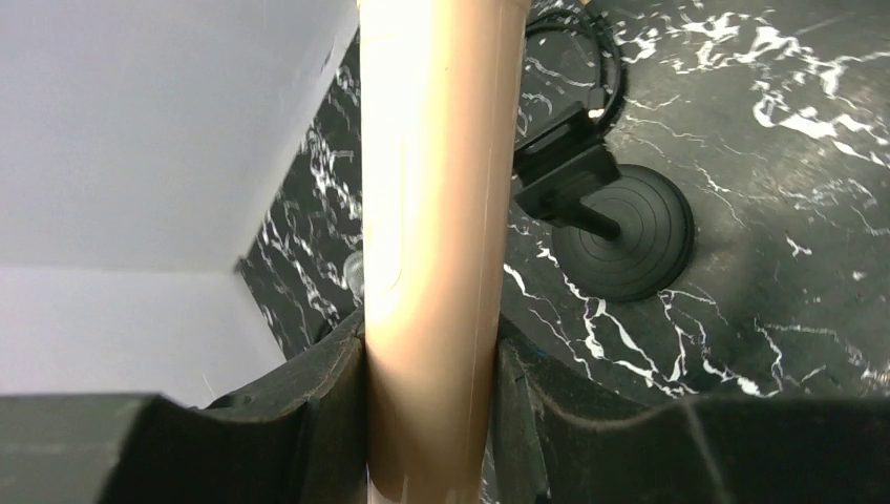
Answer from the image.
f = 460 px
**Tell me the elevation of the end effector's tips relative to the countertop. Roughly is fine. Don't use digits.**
eleven inches

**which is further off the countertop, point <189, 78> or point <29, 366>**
point <29, 366>

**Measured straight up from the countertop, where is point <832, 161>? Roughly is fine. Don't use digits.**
zero inches

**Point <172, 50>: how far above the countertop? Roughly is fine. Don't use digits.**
eight inches

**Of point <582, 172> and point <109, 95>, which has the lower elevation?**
point <582, 172>

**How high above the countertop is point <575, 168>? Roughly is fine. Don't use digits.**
eight inches

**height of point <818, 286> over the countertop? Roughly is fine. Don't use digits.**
zero inches

